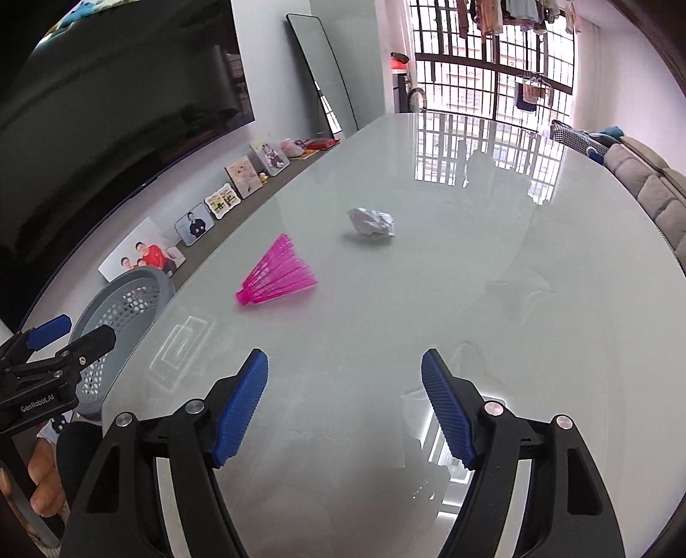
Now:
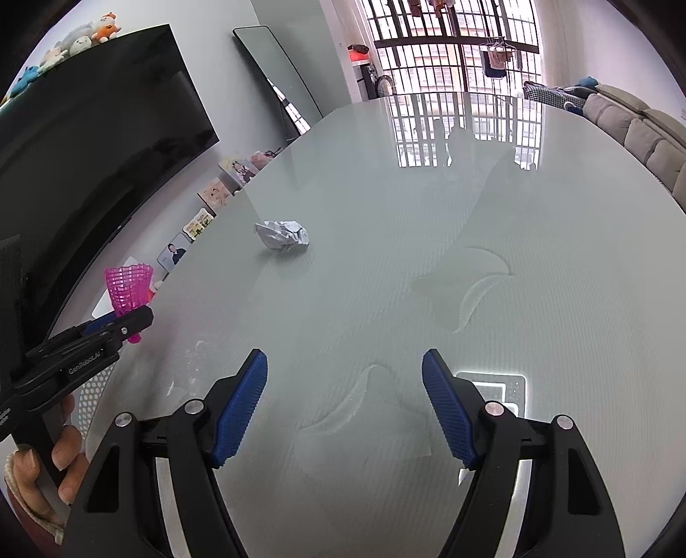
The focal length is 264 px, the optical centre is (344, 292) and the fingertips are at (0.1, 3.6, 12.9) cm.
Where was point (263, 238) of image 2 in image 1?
[356, 223]
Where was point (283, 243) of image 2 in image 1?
[375, 231]
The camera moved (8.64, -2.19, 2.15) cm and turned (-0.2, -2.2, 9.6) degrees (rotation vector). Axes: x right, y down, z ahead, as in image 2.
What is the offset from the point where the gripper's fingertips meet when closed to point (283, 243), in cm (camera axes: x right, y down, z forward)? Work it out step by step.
In image 1: (375, 231)
Lens distortion: small
Corrected for the turn = (375, 231) rotated by (0.2, 2.2, -9.6) degrees = (375, 225)
Parallax in x = 375 - 283 = 92 px
Pixels from centre = 375 - 344 = 31 px
Depth = (focal length * move right - pixels from centre * move ahead) / parallax = (264 * 8.64 - 31 * 2.15) / 92 = (2280.96 - 66.65) / 92 = 2214.31 / 92 = 24.1 cm
Right of the camera: about -5.7 cm
Down from the camera: about -4.5 cm
From the fingertips = (right, down, depth) - fingertips = (-5.7, -4.5, 24.1) - (0.1, 3.6, 12.9) = (-5.8, -8.1, 11.2) cm
Would closing now pinch that exact spot? no
